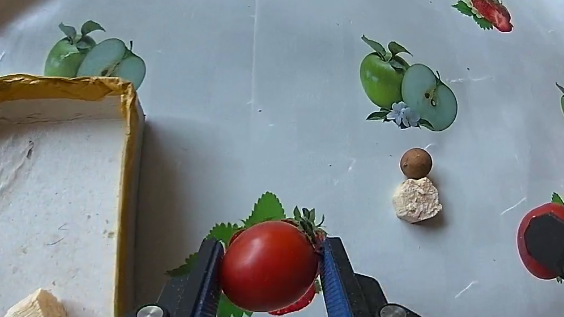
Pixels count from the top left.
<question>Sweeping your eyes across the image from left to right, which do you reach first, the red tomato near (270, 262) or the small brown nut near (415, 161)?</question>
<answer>The red tomato.</answer>
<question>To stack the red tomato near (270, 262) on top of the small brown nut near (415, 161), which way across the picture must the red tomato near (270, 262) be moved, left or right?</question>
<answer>Right.</answer>
